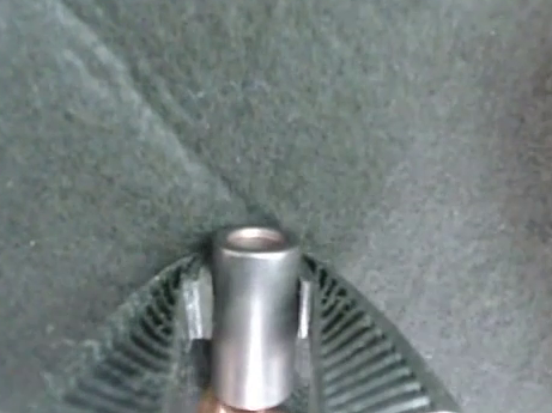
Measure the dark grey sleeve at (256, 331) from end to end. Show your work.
Actual span ≈ 4.2 cm
Opposite edges: (256, 226), (256, 410)
Apparent span = 410 - 226 = 184 px
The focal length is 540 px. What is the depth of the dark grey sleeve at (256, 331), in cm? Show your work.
Distance = focal length × actual span / apparent span = 540 × 4.2 / 184 = 12.3 cm
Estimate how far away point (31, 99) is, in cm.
12.5
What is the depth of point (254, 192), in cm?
14.3
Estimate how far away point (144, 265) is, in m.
0.138
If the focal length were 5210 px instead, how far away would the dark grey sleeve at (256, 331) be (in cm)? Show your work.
Distance = focal length × actual span / apparent span = 5210 × 4.2 / 184 = 118.9 cm
